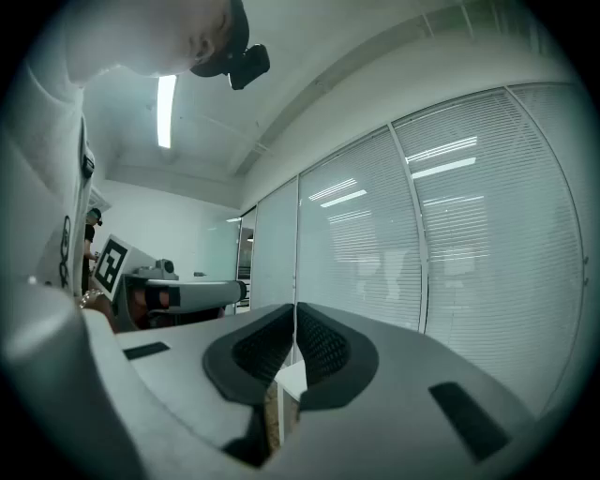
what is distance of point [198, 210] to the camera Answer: 2.46 m from the camera.
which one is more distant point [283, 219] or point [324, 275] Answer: That's point [283, 219].
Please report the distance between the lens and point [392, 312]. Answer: Depth: 0.74 m.
